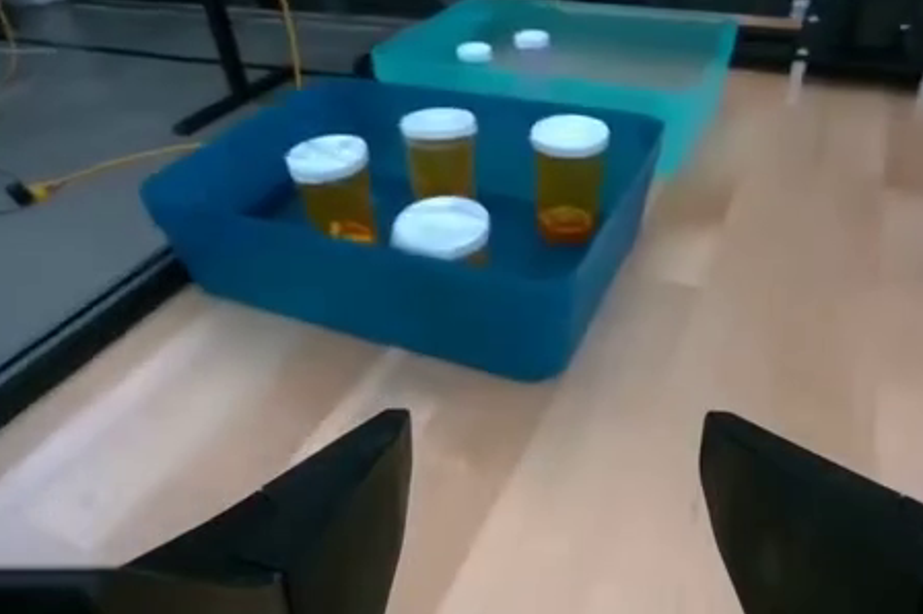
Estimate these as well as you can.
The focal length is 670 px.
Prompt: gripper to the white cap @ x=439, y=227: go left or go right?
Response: left

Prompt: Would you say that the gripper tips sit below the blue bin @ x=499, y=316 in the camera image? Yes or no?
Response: yes

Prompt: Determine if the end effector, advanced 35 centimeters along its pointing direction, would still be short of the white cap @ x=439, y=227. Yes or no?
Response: no

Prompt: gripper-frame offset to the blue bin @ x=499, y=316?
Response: left by 0.8 centimeters; down by 3.8 centimeters; forward by 18.8 centimeters

